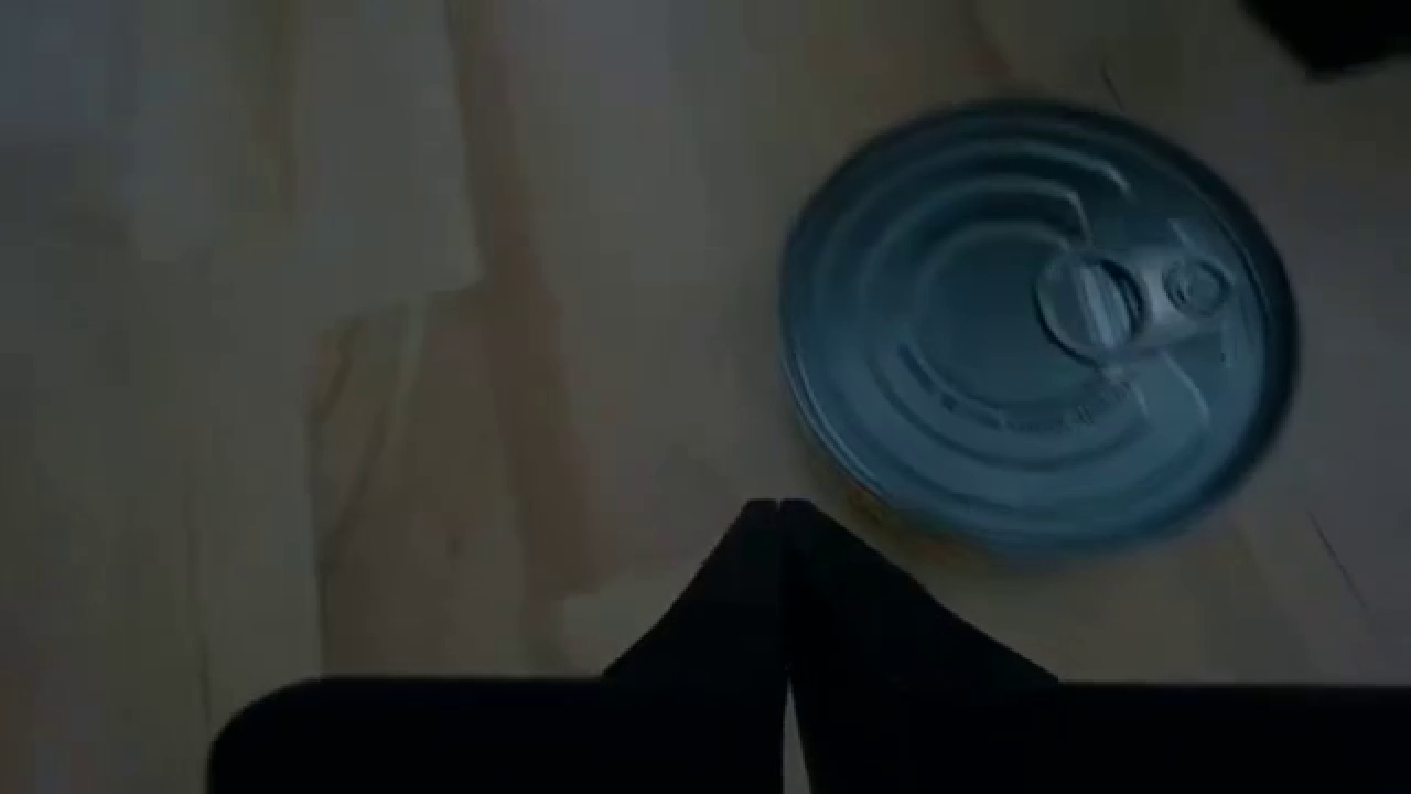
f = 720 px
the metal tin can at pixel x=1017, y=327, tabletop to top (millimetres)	19
